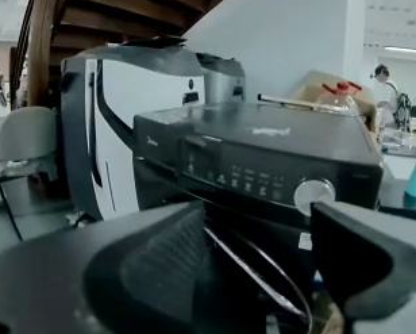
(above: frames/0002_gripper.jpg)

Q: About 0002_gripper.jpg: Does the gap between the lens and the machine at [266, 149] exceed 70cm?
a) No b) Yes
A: a
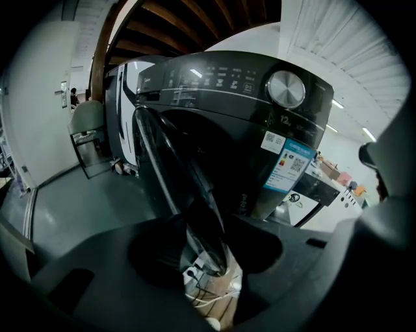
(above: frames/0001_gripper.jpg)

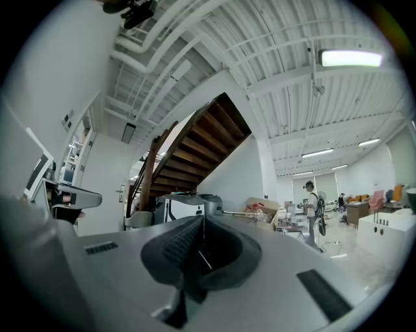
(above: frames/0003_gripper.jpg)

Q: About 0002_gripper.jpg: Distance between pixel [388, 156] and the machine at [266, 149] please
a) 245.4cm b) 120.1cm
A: b
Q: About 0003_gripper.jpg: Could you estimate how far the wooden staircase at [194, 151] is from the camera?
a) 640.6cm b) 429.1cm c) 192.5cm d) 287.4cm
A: c
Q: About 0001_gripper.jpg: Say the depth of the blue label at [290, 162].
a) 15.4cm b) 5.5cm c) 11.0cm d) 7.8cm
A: a
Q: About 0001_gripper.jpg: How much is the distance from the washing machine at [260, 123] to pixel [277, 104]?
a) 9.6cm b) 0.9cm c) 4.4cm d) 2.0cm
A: c
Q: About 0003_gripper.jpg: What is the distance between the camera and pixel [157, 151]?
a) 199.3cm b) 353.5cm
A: a
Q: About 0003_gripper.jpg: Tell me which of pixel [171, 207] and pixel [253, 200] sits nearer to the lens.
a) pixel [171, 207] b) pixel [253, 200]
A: a
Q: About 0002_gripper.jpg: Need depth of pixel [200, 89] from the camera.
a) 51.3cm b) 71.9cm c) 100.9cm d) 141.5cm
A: c
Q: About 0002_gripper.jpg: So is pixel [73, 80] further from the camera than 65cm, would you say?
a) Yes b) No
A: a
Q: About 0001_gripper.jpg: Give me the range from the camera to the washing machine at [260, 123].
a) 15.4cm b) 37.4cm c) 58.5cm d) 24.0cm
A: a
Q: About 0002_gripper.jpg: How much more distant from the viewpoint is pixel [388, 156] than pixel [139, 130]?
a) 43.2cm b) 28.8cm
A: a
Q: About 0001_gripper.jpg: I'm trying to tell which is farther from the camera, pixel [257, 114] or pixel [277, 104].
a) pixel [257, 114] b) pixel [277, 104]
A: a
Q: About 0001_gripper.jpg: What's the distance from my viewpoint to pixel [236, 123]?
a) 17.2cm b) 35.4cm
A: a
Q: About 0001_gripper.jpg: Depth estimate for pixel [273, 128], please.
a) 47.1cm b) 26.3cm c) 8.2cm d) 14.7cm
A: d
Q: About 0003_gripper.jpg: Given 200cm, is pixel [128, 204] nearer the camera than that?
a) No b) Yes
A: a
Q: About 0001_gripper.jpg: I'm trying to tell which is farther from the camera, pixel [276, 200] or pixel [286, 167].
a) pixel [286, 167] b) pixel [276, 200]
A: b
